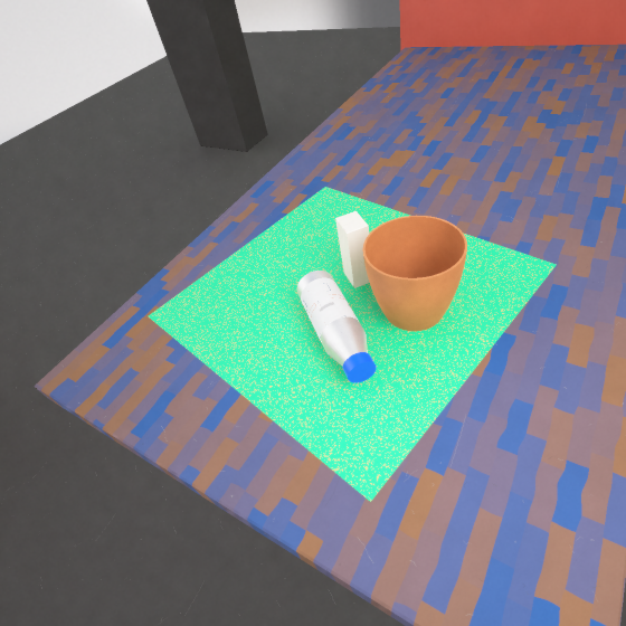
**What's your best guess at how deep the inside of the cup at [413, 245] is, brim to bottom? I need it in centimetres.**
8.9 centimetres.

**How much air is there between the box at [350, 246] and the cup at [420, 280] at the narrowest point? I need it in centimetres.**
1.8 centimetres.

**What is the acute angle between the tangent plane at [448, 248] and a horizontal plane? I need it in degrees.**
83 degrees.

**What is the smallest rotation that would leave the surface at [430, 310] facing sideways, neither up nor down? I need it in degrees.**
12 degrees.

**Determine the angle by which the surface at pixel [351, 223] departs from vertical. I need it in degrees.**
90 degrees.

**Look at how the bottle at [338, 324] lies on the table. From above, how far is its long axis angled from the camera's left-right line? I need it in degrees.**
71 degrees.

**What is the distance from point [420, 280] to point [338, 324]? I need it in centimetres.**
9.4 centimetres.

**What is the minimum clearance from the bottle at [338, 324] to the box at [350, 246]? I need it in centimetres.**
2.4 centimetres.

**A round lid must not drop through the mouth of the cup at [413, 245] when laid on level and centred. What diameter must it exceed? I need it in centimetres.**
9.5 centimetres.

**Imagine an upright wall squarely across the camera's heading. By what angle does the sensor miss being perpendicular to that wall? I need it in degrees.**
44 degrees.

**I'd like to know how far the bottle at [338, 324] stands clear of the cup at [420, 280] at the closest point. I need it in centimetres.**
2.8 centimetres.

